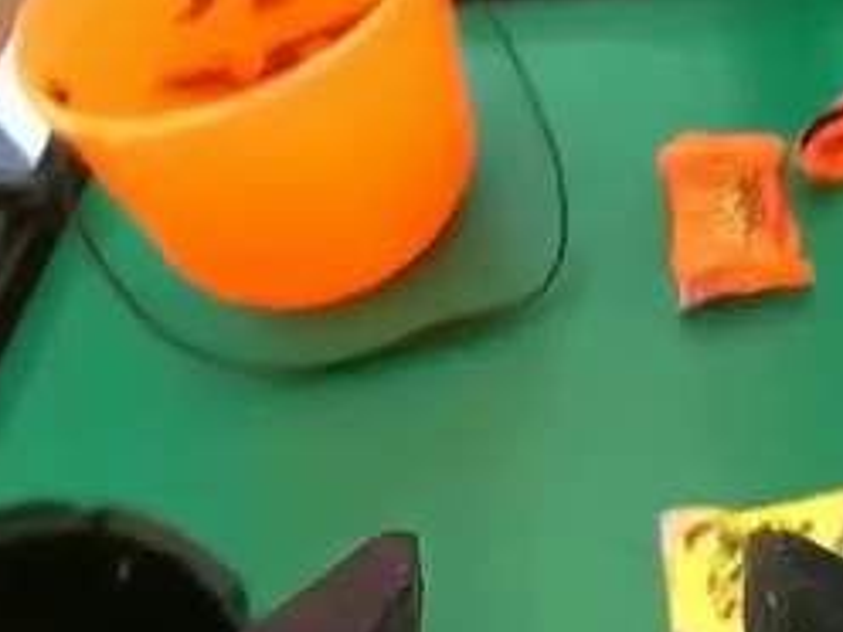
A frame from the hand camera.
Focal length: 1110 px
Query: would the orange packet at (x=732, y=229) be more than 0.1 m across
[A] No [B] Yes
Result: [A] No
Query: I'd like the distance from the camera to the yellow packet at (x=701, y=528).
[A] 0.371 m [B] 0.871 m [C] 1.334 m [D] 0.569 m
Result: [A] 0.371 m
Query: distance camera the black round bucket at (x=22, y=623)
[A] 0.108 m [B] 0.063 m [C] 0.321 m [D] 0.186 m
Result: [C] 0.321 m
